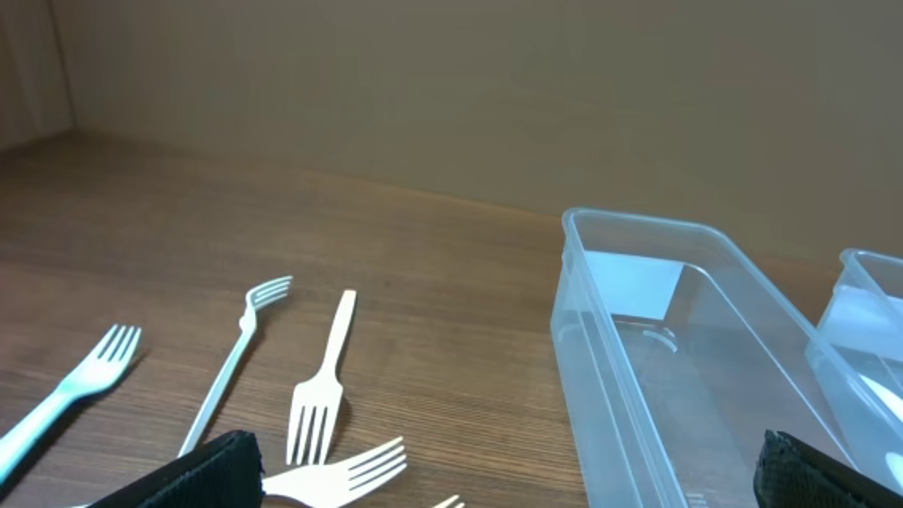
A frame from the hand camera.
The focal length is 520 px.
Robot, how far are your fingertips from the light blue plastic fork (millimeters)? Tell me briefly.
My estimate: 326 millimetres.

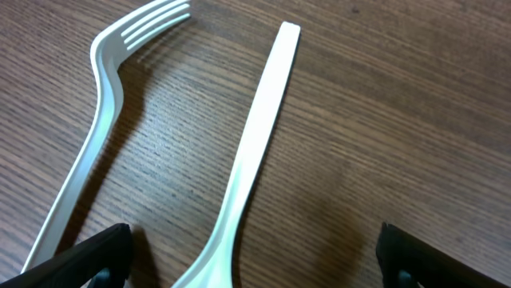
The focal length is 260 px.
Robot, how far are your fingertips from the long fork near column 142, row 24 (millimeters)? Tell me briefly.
My estimate: 104 millimetres.

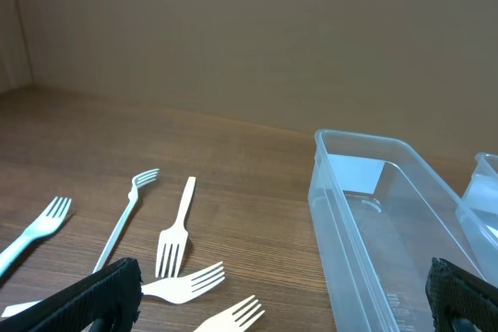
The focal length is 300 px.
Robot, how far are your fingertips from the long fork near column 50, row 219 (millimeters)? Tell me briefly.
My estimate: 326 millimetres.

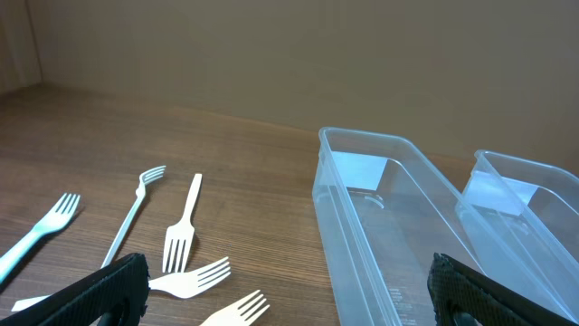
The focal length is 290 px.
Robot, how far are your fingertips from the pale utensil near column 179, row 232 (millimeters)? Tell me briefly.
My estimate: 254 millimetres.

